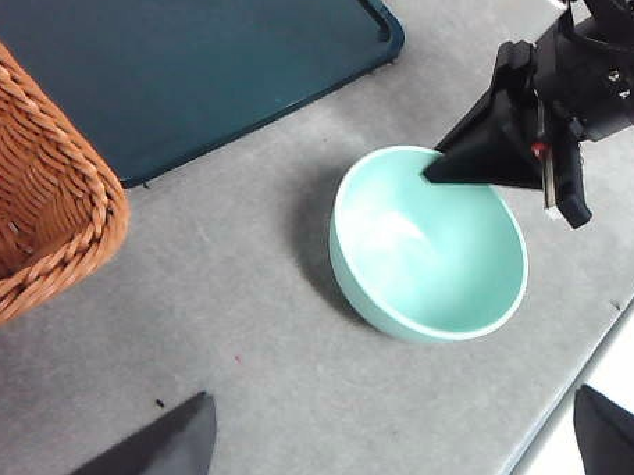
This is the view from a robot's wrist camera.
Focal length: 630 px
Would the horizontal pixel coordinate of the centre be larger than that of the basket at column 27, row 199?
yes
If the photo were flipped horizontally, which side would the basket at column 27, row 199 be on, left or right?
right
